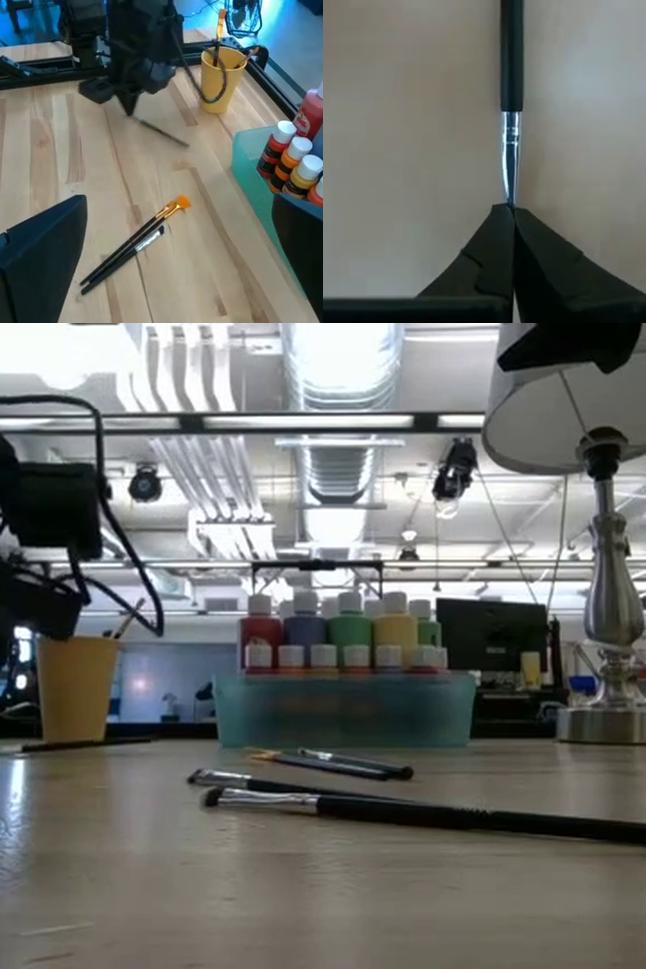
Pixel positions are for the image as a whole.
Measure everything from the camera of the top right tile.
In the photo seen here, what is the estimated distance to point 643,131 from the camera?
0.101 metres

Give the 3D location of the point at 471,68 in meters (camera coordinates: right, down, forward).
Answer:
(-0.004, -0.024, 0.095)

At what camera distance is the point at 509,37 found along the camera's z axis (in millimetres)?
92

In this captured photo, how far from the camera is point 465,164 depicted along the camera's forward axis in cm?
10.2

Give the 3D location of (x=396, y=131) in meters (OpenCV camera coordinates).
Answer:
(-0.024, -0.008, 0.099)

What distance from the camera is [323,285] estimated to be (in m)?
0.110

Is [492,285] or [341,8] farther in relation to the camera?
[341,8]

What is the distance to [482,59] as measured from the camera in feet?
0.311

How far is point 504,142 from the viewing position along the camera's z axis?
10.0 centimetres

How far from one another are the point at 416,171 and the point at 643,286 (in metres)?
0.079

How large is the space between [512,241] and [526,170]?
0.087 feet

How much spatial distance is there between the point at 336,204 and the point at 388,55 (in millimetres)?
45

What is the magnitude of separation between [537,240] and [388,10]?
6.7 centimetres

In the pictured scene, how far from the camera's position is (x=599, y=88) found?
0.321ft

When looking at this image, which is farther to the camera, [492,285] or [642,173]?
[642,173]

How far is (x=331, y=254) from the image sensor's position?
0.354 ft

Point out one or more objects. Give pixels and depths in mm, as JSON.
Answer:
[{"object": "thin dark-handled paintbrush", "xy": [511, 31], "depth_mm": 92}]

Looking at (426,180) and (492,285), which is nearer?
(492,285)
